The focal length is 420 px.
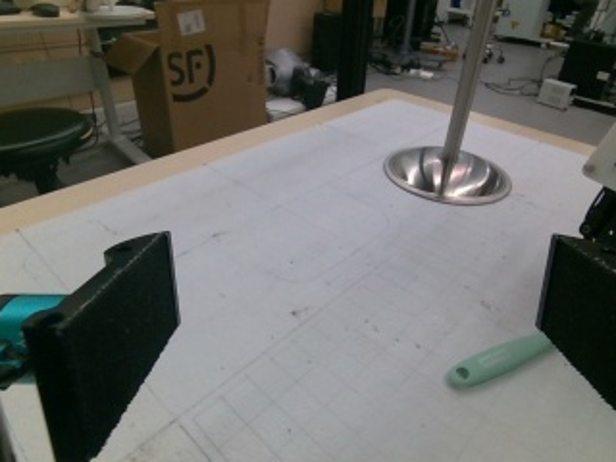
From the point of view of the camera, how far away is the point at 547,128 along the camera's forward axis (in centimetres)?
266.9

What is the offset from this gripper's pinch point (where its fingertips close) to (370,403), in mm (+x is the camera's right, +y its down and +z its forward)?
(25, 95, 134)

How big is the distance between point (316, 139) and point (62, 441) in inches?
21.39

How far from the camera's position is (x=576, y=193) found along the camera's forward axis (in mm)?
480

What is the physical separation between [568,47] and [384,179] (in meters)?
3.34

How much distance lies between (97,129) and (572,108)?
318.1cm

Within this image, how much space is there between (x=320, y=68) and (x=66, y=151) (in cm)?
251.8

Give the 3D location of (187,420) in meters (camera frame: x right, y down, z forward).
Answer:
(-0.067, 0.106, 0.235)

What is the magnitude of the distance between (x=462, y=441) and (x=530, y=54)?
481.5 centimetres

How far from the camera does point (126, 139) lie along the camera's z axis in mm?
1876

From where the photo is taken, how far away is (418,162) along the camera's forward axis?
509 mm

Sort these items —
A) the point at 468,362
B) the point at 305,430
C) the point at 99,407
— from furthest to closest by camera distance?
the point at 468,362
the point at 305,430
the point at 99,407

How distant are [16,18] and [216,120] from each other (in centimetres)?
75.4

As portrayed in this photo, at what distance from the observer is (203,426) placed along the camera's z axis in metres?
0.23

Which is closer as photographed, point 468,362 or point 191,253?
point 468,362

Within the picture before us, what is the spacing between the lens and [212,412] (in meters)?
0.24

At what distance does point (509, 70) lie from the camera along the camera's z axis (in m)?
3.66

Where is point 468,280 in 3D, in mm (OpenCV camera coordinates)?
(133, 41, 342)

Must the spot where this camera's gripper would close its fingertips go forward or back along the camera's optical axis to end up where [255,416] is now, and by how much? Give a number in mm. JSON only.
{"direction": "forward", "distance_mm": 124}

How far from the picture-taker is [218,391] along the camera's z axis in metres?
0.25

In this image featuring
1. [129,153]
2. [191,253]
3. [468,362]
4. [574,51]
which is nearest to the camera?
[468,362]

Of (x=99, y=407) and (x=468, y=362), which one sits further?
(x=468, y=362)

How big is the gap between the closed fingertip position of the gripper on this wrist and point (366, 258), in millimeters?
252

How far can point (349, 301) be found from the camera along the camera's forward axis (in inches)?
12.49

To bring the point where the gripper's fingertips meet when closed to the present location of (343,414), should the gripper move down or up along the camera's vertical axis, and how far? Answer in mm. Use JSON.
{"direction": "down", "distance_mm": 99}

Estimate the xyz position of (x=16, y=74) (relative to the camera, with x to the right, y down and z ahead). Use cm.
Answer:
(-113.1, -60.9, 162.9)

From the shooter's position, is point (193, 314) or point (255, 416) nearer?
point (255, 416)
